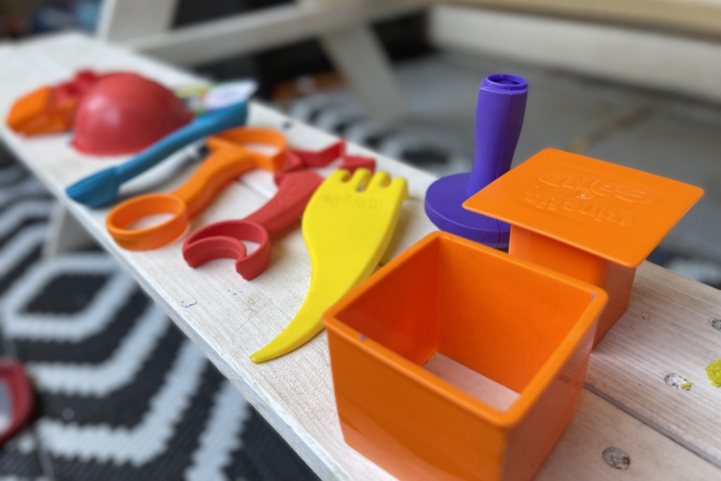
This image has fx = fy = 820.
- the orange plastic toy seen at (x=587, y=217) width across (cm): 9
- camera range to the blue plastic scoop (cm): 51
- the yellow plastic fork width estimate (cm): 4
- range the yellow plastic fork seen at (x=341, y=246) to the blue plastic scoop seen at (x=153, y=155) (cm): 17
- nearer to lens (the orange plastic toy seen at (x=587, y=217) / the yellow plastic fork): orange plastic toy
